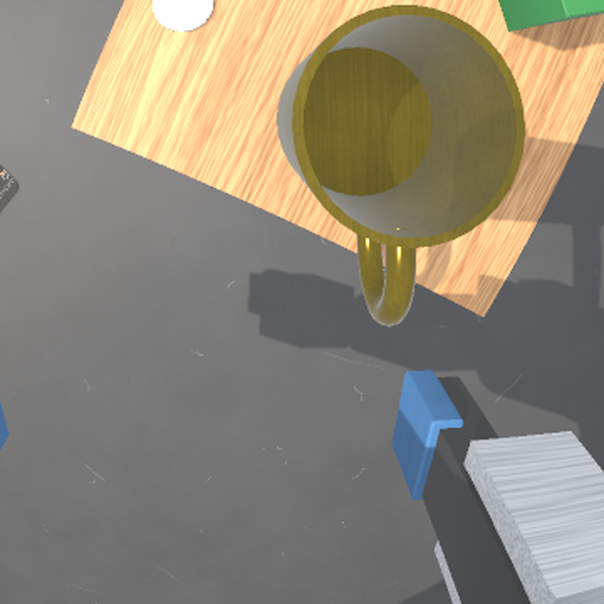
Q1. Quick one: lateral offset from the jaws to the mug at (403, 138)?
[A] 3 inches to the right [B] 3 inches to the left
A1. [A]

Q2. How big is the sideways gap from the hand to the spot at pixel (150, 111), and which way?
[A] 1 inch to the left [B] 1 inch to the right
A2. [A]

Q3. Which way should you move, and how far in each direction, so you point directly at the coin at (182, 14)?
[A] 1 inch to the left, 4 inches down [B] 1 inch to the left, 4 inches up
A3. [B]

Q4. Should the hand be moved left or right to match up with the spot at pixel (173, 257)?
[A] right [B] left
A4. [B]

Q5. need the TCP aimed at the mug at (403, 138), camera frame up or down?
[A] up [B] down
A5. [A]

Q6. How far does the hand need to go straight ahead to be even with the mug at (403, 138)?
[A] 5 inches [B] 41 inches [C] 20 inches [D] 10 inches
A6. [A]

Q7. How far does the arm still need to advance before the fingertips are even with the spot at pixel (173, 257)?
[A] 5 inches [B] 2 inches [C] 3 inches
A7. [A]

